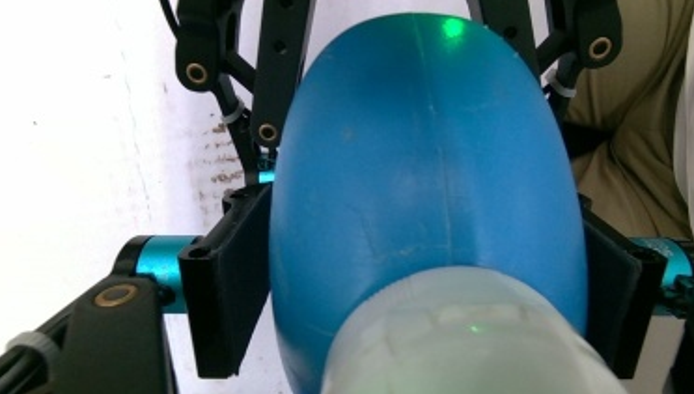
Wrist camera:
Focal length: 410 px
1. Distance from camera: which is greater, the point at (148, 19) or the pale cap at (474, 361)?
The point at (148, 19)
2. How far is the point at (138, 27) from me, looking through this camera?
Around 28.0 centimetres
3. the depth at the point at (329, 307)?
Around 6.8 centimetres
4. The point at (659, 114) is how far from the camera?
Around 38.4 centimetres
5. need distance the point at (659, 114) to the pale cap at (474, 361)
Around 45.7 centimetres
